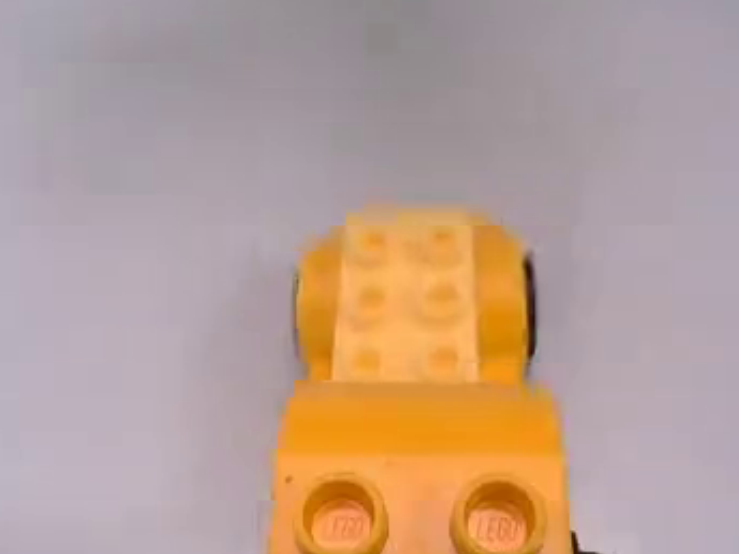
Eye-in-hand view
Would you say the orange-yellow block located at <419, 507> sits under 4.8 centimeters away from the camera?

no

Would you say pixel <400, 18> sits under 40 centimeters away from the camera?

yes

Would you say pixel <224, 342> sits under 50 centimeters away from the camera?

yes

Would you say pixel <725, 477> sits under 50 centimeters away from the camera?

yes

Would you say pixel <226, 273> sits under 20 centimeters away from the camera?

no

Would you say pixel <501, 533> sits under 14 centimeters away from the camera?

yes

